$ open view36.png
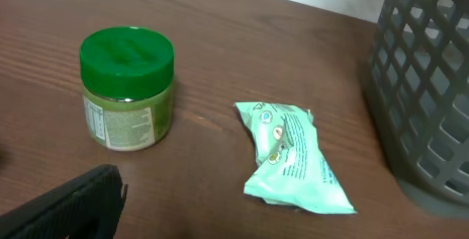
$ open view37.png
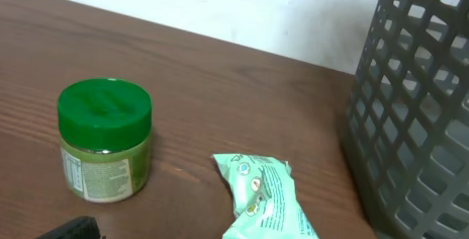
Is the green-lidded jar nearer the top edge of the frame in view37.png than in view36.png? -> No
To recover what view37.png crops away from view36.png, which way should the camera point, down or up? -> Down
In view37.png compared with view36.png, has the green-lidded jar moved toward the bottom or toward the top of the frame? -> Toward the bottom
